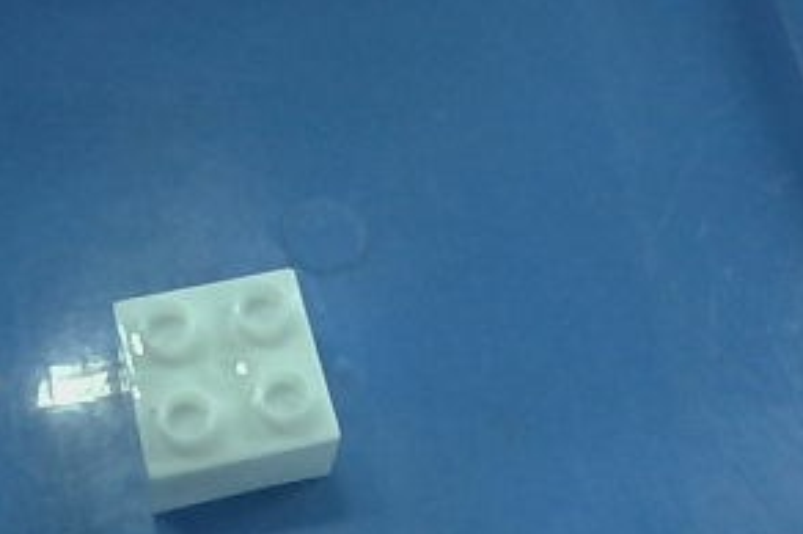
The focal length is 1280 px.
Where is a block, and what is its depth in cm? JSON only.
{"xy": [224, 375], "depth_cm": 21.1}
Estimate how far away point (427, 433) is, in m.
0.230
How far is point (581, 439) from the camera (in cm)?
23.1
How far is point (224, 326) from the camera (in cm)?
21.5
